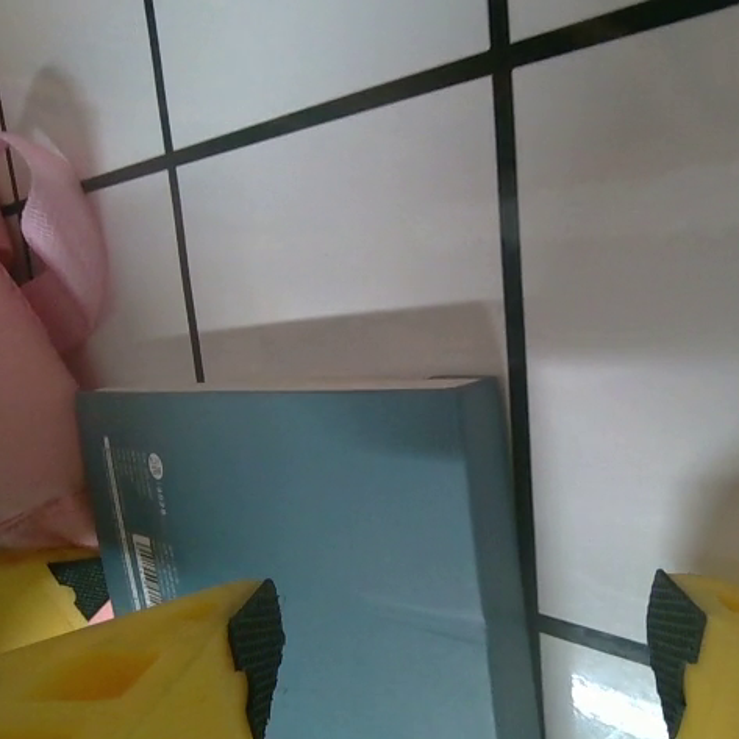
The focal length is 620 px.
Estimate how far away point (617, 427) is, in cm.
10.1
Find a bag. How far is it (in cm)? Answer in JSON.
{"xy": [17, 488], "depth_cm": 18.9}
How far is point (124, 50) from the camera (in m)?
0.163
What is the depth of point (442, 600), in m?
0.112
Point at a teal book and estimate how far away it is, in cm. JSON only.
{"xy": [361, 496], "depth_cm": 11.9}
